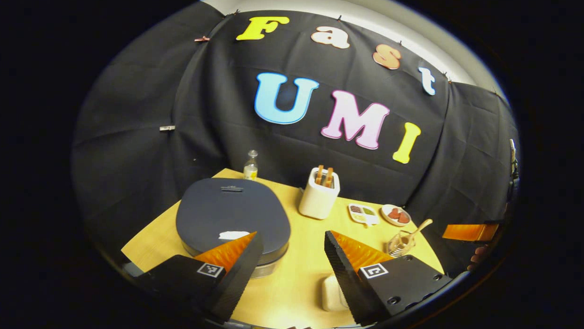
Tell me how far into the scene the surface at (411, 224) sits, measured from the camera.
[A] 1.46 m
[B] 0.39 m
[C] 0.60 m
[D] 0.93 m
C
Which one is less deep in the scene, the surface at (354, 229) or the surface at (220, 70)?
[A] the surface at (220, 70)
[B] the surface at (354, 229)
B
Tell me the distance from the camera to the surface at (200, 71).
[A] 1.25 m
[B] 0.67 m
B
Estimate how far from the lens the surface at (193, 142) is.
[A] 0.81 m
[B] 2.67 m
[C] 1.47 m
A
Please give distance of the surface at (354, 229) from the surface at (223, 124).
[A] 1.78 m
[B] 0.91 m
B
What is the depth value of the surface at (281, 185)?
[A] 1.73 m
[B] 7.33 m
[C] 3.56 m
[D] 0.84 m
D
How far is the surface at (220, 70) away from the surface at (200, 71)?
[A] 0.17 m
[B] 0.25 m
A
